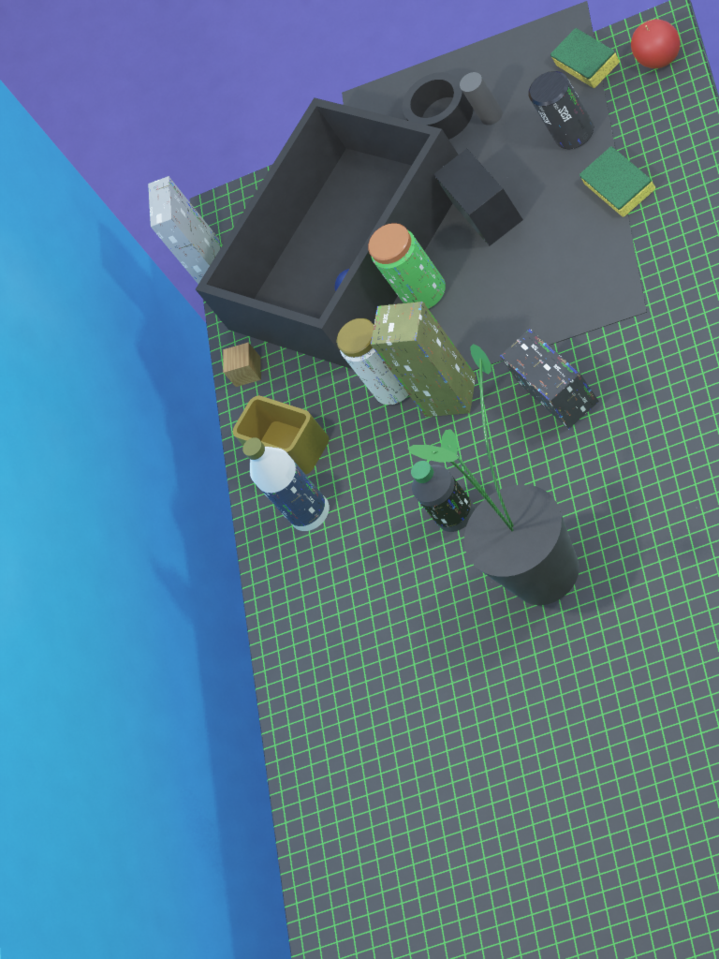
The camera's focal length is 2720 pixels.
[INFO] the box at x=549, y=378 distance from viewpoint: 3.95 meters.
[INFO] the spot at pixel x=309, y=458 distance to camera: 4.14 meters.
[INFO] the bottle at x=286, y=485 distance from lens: 4.00 meters.
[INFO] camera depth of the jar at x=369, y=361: 4.05 meters.
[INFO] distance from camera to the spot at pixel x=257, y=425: 4.21 meters.
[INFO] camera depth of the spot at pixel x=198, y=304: 5.71 meters.
